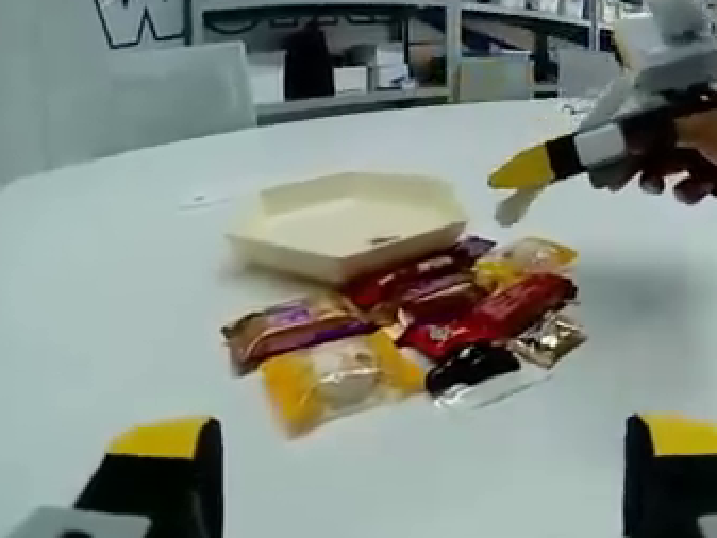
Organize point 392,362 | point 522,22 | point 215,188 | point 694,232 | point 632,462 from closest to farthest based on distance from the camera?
point 632,462 → point 392,362 → point 694,232 → point 215,188 → point 522,22

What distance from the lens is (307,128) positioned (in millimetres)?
1068

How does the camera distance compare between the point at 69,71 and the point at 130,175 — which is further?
the point at 69,71

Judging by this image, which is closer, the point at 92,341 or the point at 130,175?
the point at 92,341

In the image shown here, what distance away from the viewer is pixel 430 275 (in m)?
0.31

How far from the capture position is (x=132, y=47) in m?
2.14

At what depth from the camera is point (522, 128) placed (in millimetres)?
926

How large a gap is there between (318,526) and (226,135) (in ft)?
3.60

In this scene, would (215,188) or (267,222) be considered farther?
(215,188)

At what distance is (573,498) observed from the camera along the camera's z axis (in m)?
0.15

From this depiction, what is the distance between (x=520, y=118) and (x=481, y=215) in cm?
78.4

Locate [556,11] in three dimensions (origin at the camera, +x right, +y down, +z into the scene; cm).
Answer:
(140.5, -187.1, 264.6)

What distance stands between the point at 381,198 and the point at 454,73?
2.24m

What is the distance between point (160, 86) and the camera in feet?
3.42

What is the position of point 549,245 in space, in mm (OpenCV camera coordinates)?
(149, -17, 327)

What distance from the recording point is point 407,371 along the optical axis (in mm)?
230

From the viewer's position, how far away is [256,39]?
242.9 centimetres

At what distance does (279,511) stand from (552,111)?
4.222 feet

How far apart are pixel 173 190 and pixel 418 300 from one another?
0.50m

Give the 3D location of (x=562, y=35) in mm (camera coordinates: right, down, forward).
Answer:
(1682, -1960, 3116)

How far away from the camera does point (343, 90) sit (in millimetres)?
2564

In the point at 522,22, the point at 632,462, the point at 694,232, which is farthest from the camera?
the point at 522,22

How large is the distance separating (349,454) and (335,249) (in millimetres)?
215
